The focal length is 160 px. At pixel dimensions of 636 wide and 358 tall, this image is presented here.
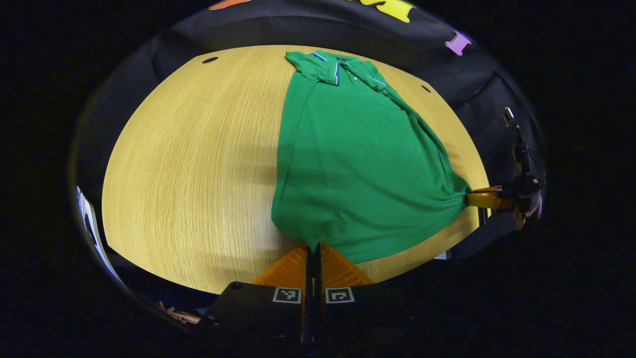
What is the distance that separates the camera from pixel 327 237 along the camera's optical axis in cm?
15.9

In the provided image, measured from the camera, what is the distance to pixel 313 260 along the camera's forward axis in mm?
119

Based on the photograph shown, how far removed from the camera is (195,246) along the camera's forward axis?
4.84 inches

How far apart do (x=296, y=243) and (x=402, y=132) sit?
25.5cm

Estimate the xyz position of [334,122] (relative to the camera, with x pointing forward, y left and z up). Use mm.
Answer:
(214, -24, 99)

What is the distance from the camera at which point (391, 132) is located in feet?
0.755

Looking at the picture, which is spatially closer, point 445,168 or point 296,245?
point 296,245

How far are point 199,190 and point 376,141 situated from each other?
0.808 ft

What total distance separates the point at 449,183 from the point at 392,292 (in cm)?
26.7

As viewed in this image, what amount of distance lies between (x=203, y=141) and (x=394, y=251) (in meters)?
0.299

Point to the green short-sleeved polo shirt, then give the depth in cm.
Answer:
(347, 164), 19.2 cm

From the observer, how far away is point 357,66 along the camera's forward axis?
0.316 meters

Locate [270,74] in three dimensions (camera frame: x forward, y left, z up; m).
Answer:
(0.245, 0.096, 0.251)

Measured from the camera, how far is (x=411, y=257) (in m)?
0.171

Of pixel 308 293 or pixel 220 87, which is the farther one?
pixel 220 87

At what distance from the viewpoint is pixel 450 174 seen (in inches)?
8.83

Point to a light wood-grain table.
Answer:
(198,159)

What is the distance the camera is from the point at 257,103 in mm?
206

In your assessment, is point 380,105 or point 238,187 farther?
point 380,105
